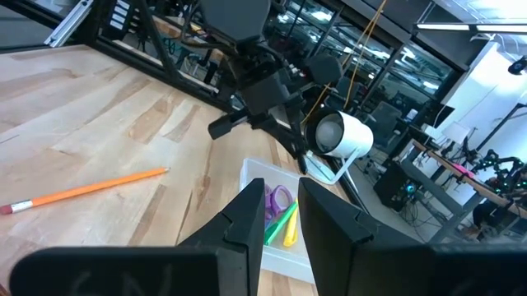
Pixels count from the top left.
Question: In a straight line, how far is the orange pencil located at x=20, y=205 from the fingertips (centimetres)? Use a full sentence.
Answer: Right now, the orange pencil located at x=20, y=205 is 26.1cm from the gripper tips.

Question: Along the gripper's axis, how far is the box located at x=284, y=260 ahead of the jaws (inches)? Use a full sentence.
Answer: Along where the gripper points, the separation between its tips and the box located at x=284, y=260 is 5.6in.

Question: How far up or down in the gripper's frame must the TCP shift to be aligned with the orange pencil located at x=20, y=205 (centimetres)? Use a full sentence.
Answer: For the arm to point straight at the orange pencil located at x=20, y=205, its up/down shift in the gripper's frame is 7.6cm down.

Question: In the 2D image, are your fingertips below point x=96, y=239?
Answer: No.

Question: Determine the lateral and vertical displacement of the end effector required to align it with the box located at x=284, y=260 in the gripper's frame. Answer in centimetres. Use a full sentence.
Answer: To center the box located at x=284, y=260 on the tool axis, the gripper moves 1.3cm right and 17.0cm down.

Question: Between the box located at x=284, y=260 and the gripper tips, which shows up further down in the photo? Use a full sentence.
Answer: In the photo, the box located at x=284, y=260 appears further down.

